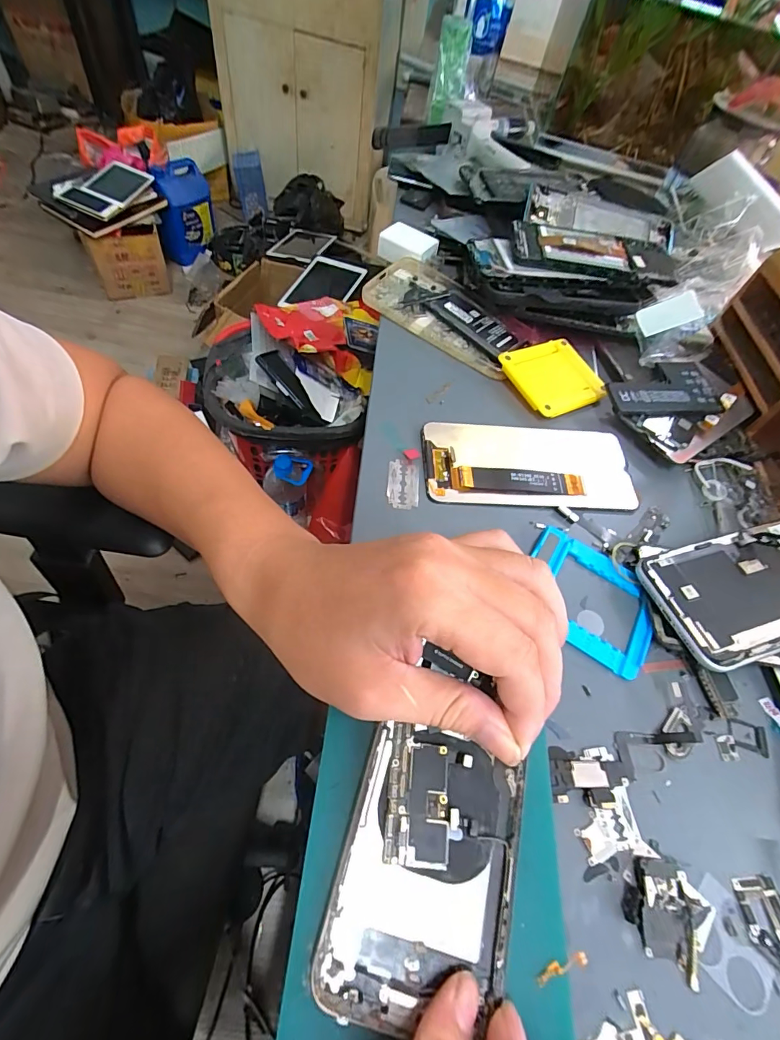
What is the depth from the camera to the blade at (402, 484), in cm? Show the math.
Edge pixels: (402, 458), (402, 510)
Real size parallel to the image plane: about 3.6 cm
Size in pixels = 510 - 458 = 52 px
Focal length: about 430 px
Depth = focal length * real size / size in pixels = 430 * 3.6 / 52 = 29.8 cm
